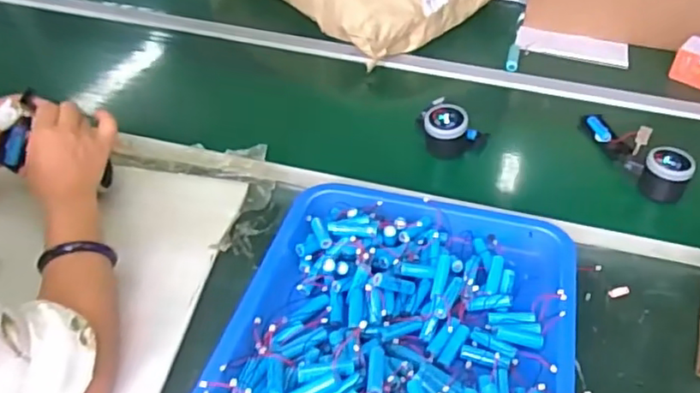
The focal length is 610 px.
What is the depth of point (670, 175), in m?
0.766
